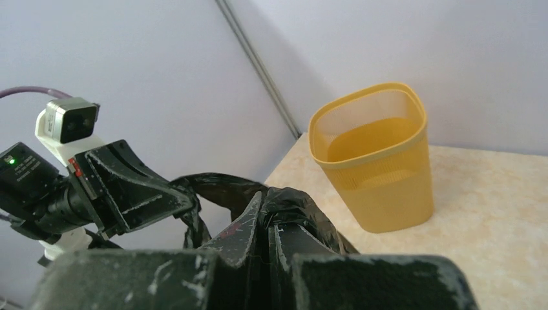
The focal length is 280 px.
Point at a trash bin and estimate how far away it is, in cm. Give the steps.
Location: (368, 141)
Endpoints: (358, 91), (392, 230)
Size in pixels = √((392 − 358)² + (230 − 91)²) = 143 px
Physical size ≈ 36.5 cm
Depth = focal length × physical size / size in pixels = 280 × 36.5 / 143 = 71.5 cm
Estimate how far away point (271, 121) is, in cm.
118.0
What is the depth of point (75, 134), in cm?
30.1
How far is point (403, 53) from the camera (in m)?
0.72
